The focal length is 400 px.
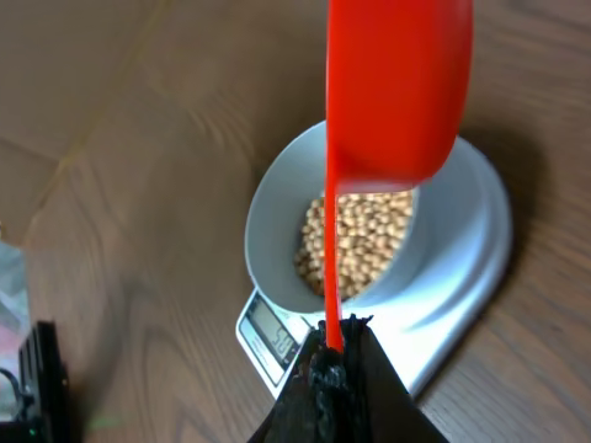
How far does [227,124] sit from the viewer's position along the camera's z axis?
19.61 inches

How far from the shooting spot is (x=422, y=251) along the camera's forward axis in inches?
8.28

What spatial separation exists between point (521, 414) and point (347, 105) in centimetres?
19.5

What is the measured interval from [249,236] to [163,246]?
0.276 m

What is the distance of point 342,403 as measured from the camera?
0.218 feet

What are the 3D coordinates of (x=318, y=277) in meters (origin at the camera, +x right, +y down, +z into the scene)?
(0.015, 0.035, 0.251)

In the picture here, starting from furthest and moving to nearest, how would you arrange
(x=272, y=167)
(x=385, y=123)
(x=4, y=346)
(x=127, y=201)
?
(x=4, y=346)
(x=127, y=201)
(x=272, y=167)
(x=385, y=123)

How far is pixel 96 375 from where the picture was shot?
505 mm

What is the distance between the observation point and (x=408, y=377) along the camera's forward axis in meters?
0.223

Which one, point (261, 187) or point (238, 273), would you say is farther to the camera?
point (238, 273)

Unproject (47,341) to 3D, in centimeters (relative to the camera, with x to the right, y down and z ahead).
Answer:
(-36.0, 17.5, 61.2)

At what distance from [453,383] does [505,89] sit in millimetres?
196

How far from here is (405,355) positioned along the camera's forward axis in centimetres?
22.7

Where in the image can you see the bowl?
(273, 209)

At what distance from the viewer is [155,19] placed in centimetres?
83.6

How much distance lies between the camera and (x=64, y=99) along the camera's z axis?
835 millimetres

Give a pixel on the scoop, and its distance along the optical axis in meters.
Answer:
(398, 86), 0.094 meters

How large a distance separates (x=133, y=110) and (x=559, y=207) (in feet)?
2.324

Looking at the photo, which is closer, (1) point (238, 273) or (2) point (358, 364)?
(2) point (358, 364)
